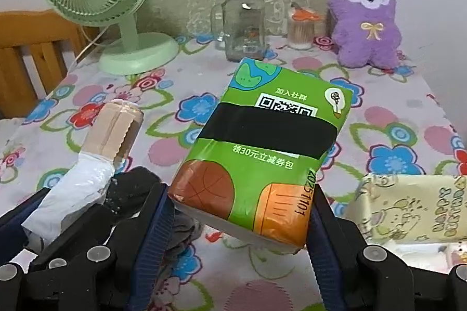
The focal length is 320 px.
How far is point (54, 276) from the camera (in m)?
0.068
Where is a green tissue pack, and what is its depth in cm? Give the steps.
Pixel: (265, 156)
Opposite edges: (199, 132), (318, 171)
Span in the image = √((318 − 199)² + (171 − 132)²) = 125 px
Actual span ≈ 4.6 cm
Distance = focal length × actual span ÷ span in the image = 320 × 4.6 ÷ 125 = 11.8 cm
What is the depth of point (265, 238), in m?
0.098
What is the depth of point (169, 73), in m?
0.572
